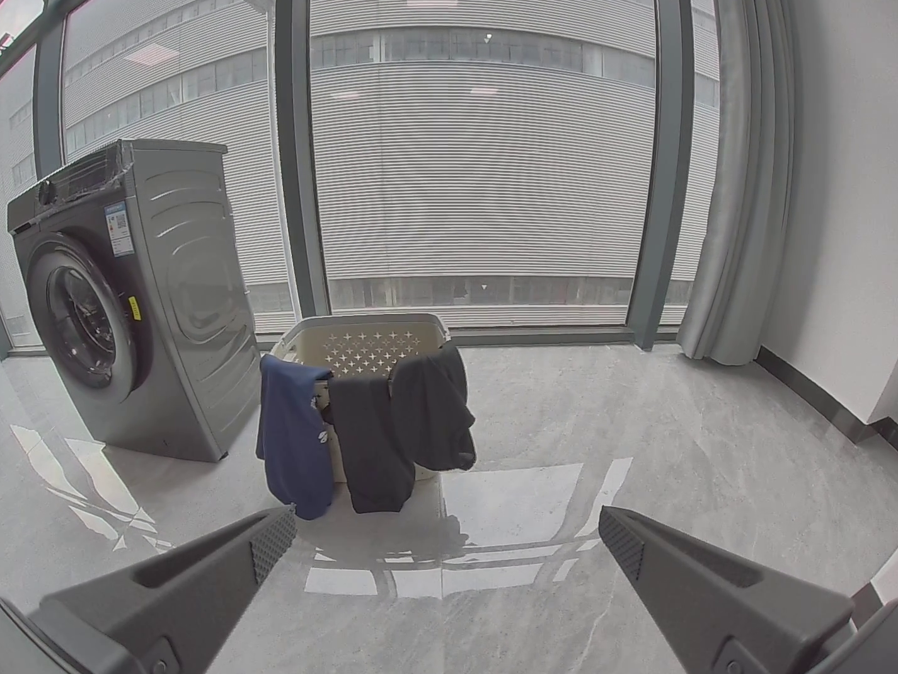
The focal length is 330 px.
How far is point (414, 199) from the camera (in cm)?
122.9
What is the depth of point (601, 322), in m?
1.50
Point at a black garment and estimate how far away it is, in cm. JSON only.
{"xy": [431, 414], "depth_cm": 59.8}
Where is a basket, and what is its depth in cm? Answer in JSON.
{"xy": [343, 343], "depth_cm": 84.5}
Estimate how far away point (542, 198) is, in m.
1.24
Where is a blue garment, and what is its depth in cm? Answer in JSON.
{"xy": [293, 447], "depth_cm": 60.4}
